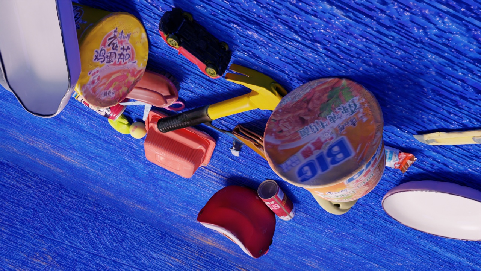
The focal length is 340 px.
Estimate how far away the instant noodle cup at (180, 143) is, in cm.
78.3
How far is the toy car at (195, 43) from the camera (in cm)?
45.3
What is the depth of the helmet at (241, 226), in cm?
93.9
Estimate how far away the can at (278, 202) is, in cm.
86.2
